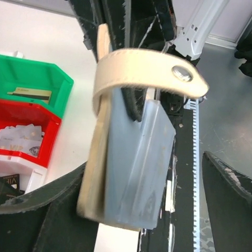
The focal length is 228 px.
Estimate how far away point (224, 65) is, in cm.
79.0
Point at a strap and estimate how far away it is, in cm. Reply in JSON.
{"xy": [141, 71], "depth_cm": 9.0}
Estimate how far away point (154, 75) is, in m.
0.089
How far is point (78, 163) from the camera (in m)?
0.513
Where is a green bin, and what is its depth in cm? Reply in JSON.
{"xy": [51, 78], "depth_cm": 56.9}
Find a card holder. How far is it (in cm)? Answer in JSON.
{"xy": [138, 152], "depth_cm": 15.0}
